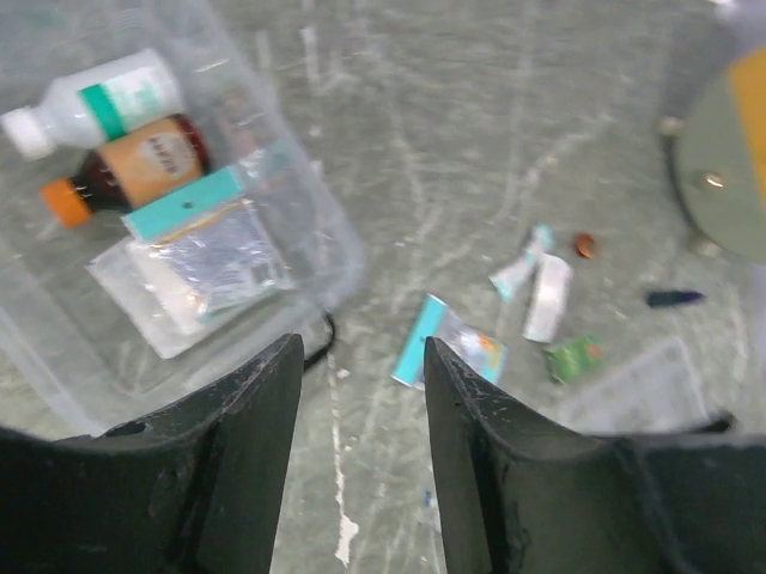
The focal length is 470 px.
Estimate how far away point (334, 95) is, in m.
0.397
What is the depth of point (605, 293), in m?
0.511
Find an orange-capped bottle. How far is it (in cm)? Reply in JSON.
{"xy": [137, 168], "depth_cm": 28.9}
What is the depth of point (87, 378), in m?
0.307
